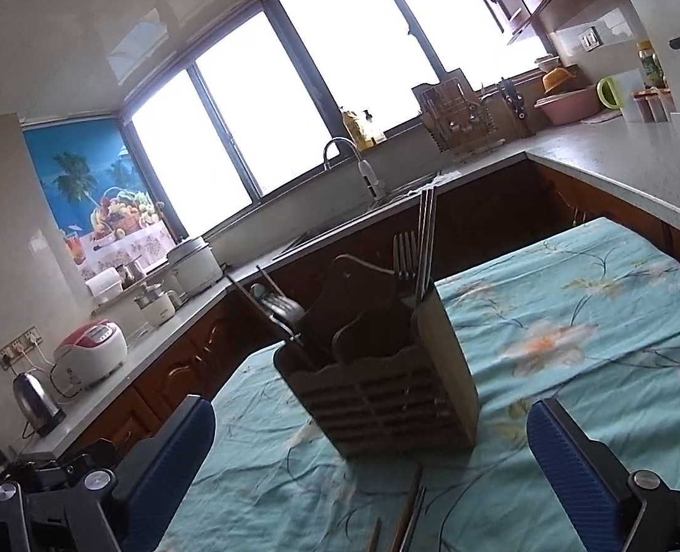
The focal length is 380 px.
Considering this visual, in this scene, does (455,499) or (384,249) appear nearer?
(455,499)

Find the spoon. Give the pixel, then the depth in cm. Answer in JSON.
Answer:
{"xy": [276, 306], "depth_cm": 37.7}

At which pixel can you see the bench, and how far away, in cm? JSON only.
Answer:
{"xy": [639, 359], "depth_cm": 25.7}

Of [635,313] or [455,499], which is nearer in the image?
[455,499]

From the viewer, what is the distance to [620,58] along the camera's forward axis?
997mm

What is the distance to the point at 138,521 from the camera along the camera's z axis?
63mm

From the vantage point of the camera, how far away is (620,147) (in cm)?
67.7

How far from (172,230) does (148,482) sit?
272.1cm

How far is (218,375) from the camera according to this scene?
59.20 inches

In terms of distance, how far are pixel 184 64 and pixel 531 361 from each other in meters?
2.588

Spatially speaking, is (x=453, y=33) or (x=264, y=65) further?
(x=264, y=65)

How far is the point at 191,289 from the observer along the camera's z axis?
207.4cm

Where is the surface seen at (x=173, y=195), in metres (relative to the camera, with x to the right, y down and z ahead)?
(-1.180, -0.568, 2.493)

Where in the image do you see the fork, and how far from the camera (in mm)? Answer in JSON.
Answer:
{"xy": [405, 254], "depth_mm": 318}

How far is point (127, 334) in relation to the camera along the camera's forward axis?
1.714m

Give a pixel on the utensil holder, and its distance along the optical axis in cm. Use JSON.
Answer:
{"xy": [390, 397], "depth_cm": 30.4}

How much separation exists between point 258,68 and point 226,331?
155.6cm

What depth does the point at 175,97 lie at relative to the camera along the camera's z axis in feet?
7.283

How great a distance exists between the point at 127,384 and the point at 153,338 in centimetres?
40.4

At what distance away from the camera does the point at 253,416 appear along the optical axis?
1.788 ft

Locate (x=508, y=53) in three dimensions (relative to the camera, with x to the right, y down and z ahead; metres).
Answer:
(0.878, -1.210, 1.657)
